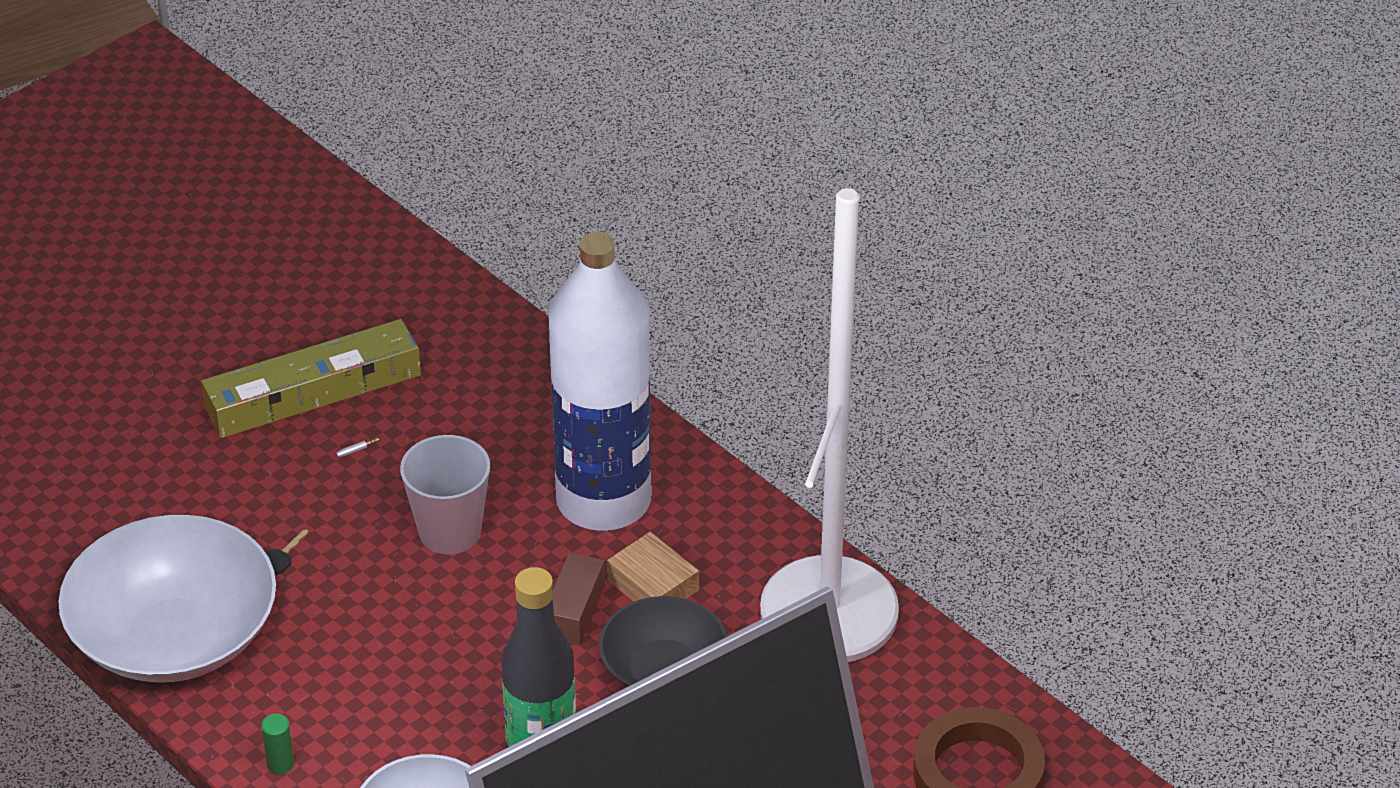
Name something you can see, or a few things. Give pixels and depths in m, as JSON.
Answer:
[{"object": "bowl", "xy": [656, 636], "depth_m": 2.895}, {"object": "box", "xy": [310, 378], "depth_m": 3.084}]

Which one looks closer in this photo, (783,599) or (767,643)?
(767,643)

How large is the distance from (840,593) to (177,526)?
59.6 centimetres

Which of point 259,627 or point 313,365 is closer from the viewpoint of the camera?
point 259,627

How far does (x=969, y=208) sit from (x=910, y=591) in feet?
4.906

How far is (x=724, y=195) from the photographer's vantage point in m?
4.383

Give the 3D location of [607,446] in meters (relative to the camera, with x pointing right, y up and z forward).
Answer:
(-0.082, -0.047, 2.920)

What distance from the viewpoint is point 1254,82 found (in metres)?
4.558

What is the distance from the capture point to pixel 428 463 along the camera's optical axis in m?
2.971

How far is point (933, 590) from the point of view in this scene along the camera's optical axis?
3872mm

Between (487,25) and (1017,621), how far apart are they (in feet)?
4.317

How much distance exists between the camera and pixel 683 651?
2.884 m

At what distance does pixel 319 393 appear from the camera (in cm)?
309.7

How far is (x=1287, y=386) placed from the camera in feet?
13.523

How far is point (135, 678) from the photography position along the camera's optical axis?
2815 mm

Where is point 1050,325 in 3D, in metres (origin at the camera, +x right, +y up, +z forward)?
(0.449, 0.088, 4.202)

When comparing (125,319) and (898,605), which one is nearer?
(898,605)

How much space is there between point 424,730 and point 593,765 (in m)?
0.285
